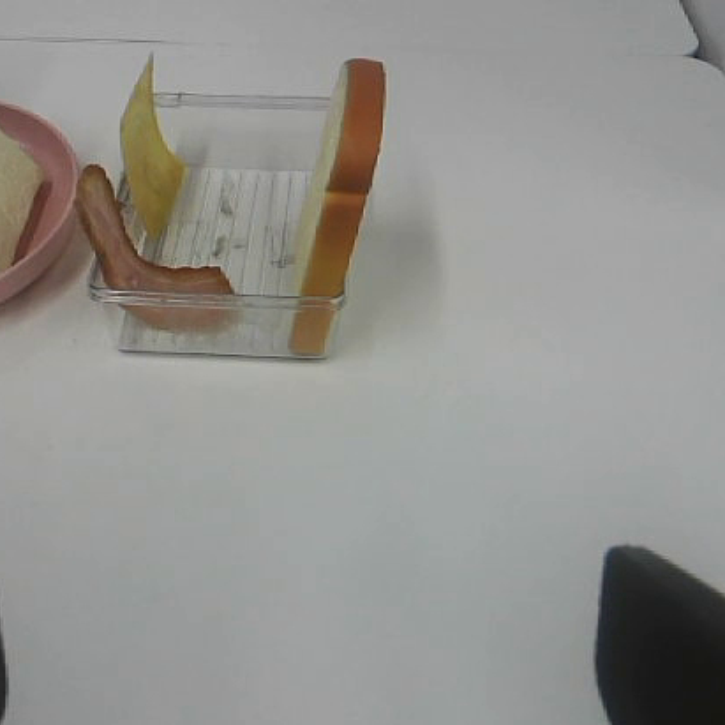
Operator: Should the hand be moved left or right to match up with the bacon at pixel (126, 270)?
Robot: left
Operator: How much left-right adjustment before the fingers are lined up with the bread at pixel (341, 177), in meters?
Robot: right 0.030 m
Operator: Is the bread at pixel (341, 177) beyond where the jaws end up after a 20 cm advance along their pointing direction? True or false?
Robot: true
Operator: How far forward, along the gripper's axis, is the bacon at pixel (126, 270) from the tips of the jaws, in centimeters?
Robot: 34.5 cm
